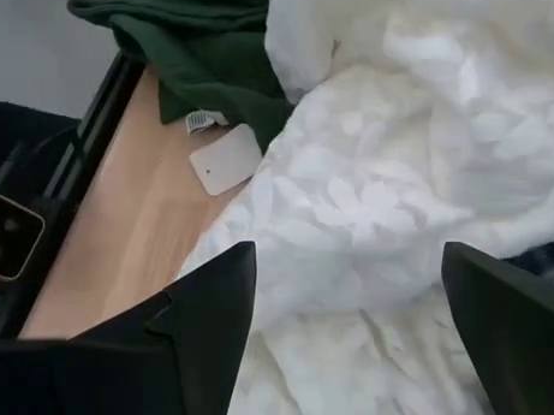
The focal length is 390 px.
Measured along the approach axis, the fingertips are short of the white quilted garment @ <436, 162> by 46 millimetres.
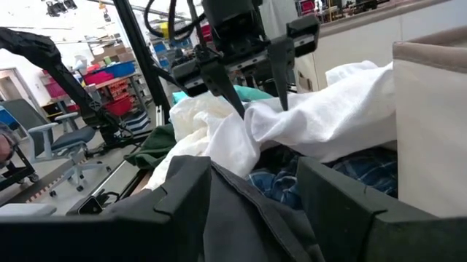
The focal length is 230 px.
Measured along the approach axis, the fingertips are short of the blue plaid shirt @ <353, 171> by 110 millimetres.
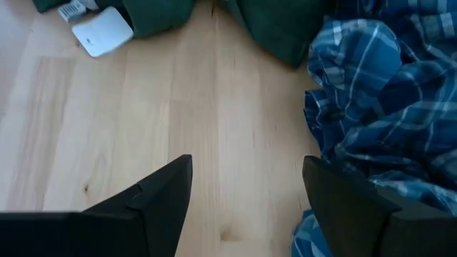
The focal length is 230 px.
Measured along the approach axis, the fingertips are short of the white tag @ <103, 31> by 162 millimetres.
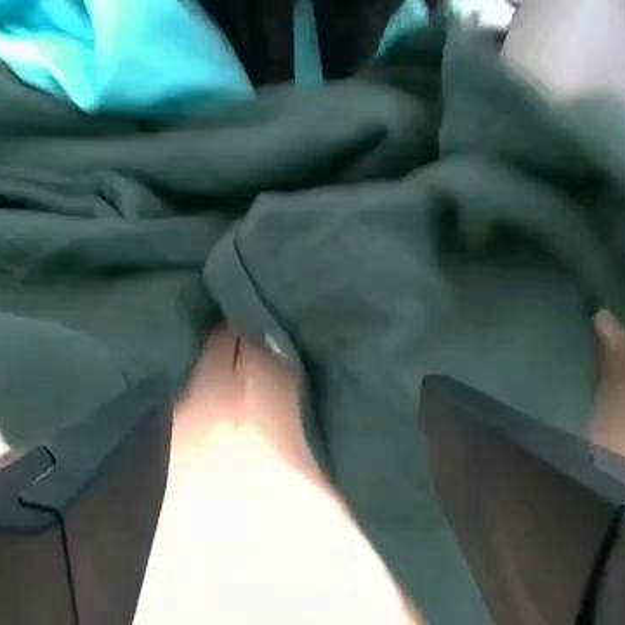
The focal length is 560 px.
Measured along the approach axis, the fingertips are short of the green garment @ <125, 243> by 141 millimetres.
